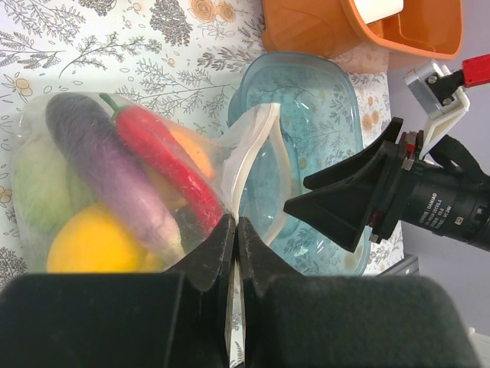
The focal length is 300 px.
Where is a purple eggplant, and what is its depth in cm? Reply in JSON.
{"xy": [82, 130], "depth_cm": 23.7}
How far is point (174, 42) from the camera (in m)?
0.393
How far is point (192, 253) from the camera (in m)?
0.094
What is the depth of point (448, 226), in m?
0.243
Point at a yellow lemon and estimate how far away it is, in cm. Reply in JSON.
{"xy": [94, 243], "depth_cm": 21.8}
